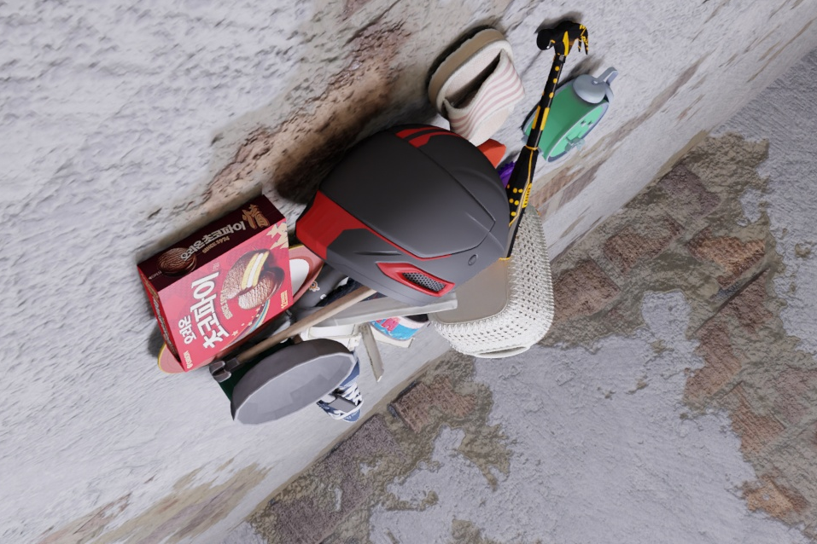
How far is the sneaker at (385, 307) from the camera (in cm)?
104.7
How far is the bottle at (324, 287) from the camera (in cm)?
103.4
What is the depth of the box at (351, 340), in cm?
118.1
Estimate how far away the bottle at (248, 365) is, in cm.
112.2
